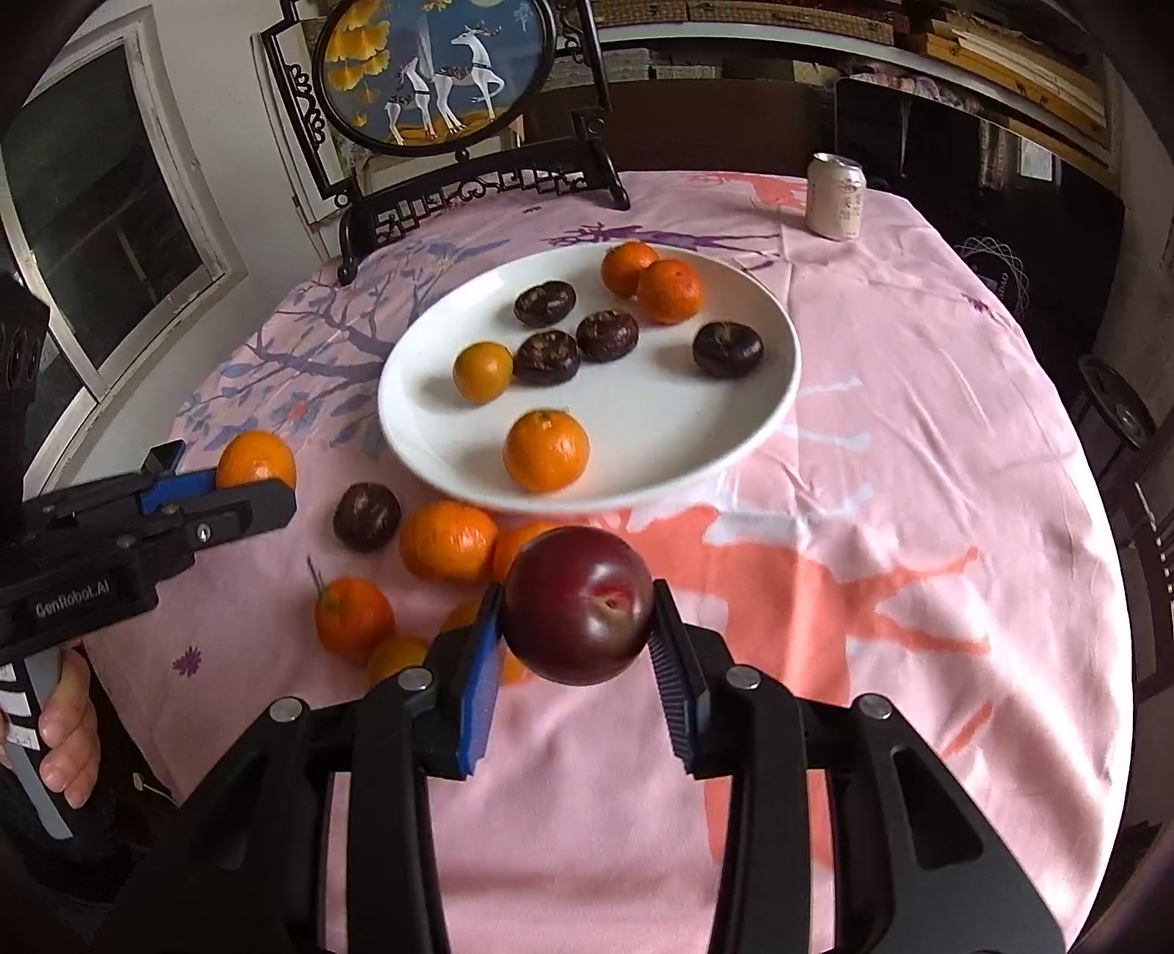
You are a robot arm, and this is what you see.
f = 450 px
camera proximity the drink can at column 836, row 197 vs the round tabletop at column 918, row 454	round tabletop
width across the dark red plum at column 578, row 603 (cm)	3.5
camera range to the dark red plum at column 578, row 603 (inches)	3.7
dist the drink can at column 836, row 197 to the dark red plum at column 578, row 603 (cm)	47.3
